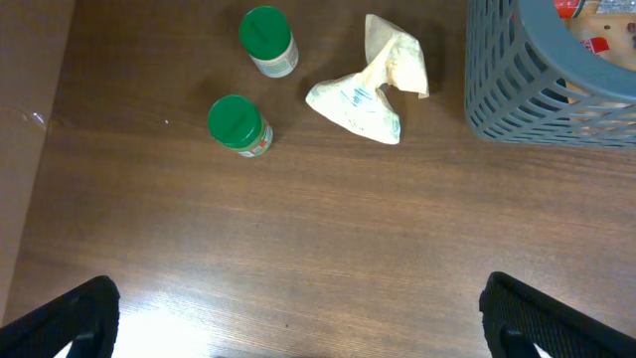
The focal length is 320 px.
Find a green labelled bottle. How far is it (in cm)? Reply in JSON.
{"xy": [239, 127], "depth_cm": 40.9}
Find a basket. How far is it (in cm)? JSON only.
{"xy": [531, 95], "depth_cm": 23.9}
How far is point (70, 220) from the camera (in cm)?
51.7
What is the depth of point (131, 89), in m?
0.535
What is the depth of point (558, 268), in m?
0.413
